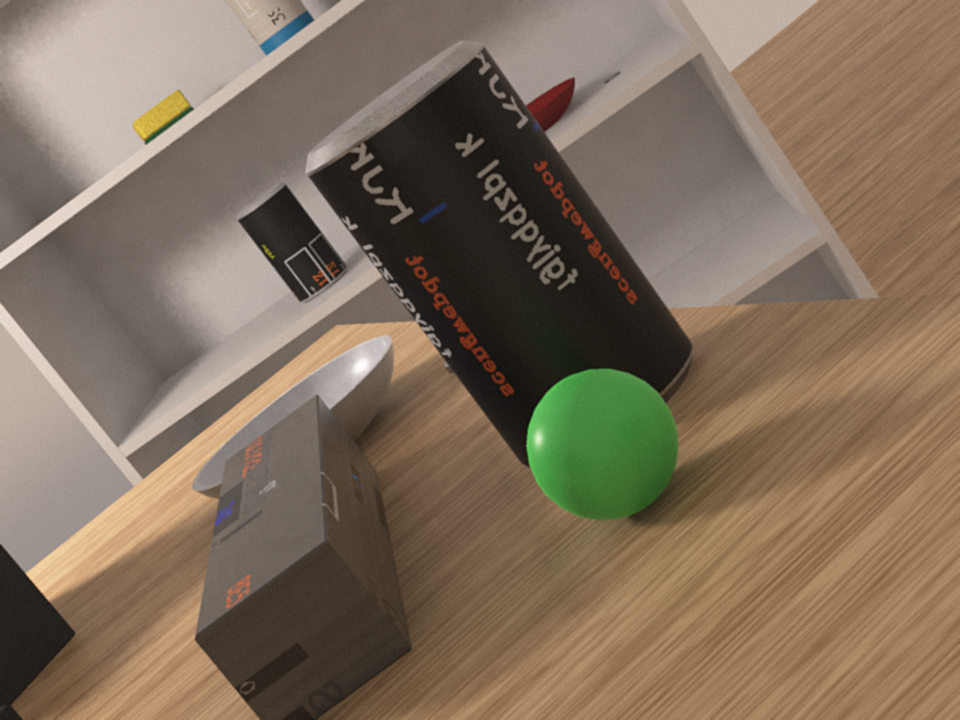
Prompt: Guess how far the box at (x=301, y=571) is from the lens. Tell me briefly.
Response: Depth: 17.3 in.

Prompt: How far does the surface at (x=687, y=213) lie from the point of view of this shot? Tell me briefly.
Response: I'd estimate 76.3 in.

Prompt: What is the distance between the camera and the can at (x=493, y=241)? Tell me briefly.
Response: About 18.4 in from the camera.

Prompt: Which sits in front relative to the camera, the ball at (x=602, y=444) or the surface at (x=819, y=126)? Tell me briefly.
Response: The ball at (x=602, y=444) sits closer.

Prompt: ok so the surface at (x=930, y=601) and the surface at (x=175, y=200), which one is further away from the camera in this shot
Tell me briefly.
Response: That's the surface at (x=175, y=200).

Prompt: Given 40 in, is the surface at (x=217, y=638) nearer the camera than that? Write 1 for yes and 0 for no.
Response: 1

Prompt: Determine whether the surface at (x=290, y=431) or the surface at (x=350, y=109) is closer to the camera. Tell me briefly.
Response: The surface at (x=290, y=431) is nearer.

